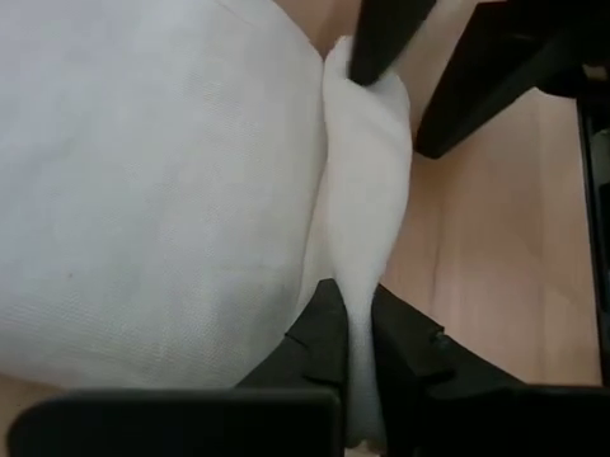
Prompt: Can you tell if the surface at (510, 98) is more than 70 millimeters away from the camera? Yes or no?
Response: Yes

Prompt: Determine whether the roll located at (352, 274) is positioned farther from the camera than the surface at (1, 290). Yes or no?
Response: Yes

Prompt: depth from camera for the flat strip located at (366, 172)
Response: Roughly 11.6 centimeters

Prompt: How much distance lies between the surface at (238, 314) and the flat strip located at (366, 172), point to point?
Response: Roughly 5.2 centimeters

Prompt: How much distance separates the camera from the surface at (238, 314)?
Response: Roughly 10.3 centimeters

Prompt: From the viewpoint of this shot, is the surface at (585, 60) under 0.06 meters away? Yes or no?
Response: No

